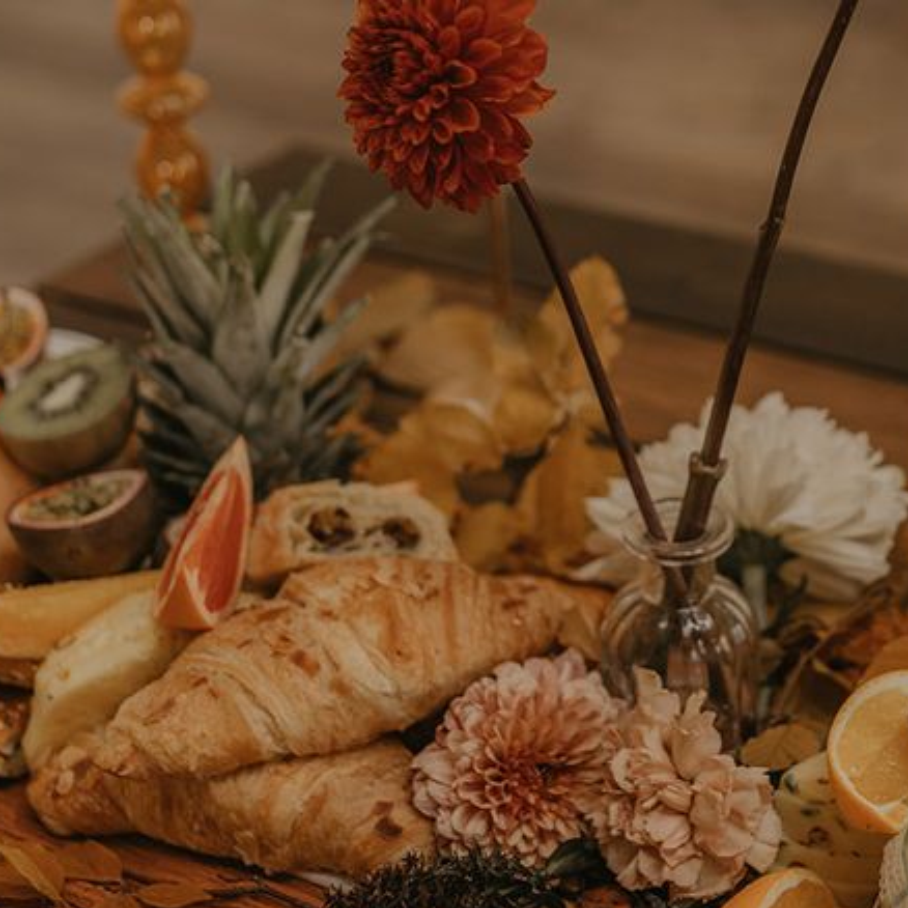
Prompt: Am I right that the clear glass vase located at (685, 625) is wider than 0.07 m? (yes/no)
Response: No

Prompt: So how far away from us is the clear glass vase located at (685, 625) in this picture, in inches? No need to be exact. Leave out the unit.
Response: 31

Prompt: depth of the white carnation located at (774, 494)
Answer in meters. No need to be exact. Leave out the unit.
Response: 0.84

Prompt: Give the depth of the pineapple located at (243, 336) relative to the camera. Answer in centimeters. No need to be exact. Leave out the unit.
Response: 91

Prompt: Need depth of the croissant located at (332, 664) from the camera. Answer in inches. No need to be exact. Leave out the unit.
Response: 31

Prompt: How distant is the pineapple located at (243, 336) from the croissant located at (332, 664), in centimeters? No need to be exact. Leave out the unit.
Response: 17

